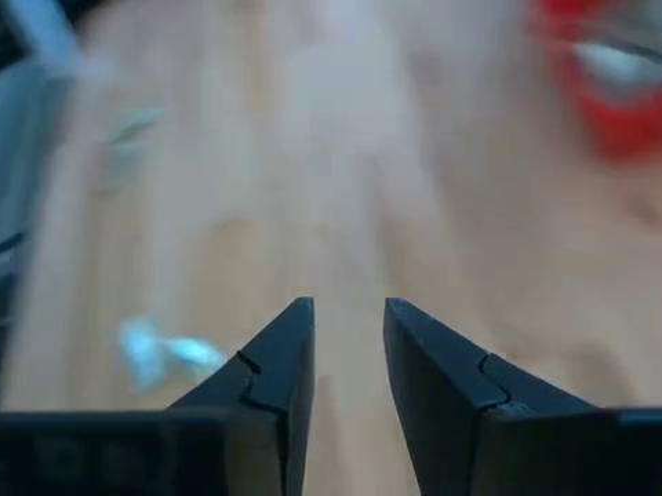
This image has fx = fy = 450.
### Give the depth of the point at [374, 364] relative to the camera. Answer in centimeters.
23.3 cm

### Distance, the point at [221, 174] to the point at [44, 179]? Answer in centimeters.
23.3 cm

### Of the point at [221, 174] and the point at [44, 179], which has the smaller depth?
the point at [221, 174]

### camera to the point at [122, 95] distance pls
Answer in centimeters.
45.3 cm

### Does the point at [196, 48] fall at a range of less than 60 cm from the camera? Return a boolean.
true

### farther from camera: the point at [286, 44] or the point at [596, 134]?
the point at [286, 44]

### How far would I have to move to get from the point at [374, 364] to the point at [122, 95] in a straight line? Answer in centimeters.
38.9 cm

